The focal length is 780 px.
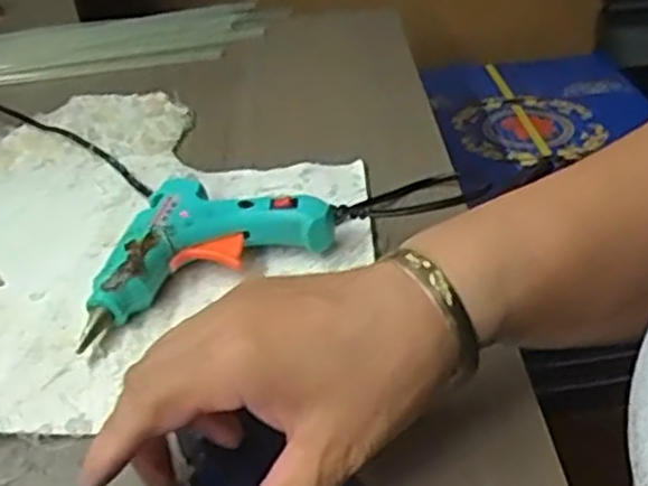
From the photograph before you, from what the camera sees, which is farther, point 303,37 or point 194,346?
point 303,37

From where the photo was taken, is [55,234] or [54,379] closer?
[54,379]

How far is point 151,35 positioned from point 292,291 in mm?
506

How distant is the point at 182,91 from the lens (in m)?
0.61

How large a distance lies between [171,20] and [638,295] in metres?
0.56

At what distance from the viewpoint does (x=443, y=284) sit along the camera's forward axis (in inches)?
10.87

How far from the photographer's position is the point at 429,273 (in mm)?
277

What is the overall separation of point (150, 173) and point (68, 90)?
0.625 ft

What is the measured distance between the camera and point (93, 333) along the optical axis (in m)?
0.38

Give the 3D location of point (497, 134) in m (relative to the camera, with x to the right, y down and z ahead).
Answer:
(0.173, -0.108, 0.778)

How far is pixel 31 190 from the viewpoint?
51.2 centimetres

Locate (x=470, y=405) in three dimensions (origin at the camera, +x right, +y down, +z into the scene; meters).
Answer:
(0.062, 0.069, 0.332)

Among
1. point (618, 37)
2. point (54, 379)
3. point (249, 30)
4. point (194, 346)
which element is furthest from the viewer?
point (618, 37)

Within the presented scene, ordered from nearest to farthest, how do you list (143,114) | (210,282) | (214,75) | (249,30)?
1. (210,282)
2. (143,114)
3. (214,75)
4. (249,30)

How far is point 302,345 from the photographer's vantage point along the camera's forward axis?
26.1 centimetres

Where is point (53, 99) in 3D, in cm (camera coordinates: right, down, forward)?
(-22.9, -12.2, 66.7)

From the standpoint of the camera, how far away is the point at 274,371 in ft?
0.84

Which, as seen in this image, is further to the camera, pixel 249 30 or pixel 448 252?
pixel 249 30

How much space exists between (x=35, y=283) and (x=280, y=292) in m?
0.19

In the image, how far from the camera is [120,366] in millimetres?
368

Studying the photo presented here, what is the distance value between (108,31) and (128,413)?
55.1 centimetres

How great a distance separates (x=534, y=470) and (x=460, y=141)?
50.7 centimetres

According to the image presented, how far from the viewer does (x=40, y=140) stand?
1.853 ft
